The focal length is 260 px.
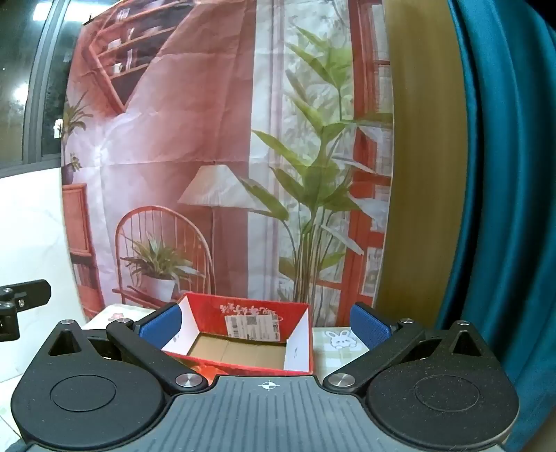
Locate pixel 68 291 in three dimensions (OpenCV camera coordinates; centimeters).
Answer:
(-99.3, 24.3, 102.2)

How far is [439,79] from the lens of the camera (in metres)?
0.505

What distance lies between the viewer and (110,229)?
0.861m

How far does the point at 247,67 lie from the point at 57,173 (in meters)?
1.016

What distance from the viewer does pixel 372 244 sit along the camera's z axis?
68.6 centimetres

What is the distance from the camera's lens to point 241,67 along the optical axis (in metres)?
0.623

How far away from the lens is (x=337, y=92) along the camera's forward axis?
0.595 m

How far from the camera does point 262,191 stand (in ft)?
2.335

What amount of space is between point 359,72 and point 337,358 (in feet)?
2.464

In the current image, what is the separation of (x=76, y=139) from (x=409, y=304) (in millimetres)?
1374

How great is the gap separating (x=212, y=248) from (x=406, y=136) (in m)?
0.655

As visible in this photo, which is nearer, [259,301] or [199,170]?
[259,301]

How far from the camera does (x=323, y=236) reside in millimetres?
709

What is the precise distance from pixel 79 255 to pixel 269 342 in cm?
91.7

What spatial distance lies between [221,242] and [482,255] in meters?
0.721

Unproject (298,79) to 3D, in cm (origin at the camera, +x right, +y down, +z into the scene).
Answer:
(9.2, -44.8, 60.5)

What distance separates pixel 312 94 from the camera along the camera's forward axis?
0.611 m

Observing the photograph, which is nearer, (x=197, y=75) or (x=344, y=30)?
(x=344, y=30)

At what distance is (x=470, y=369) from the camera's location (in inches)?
1.88

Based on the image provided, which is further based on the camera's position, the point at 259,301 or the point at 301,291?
the point at 301,291

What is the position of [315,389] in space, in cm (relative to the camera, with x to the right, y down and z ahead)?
(1.2, 3.6, 5.5)
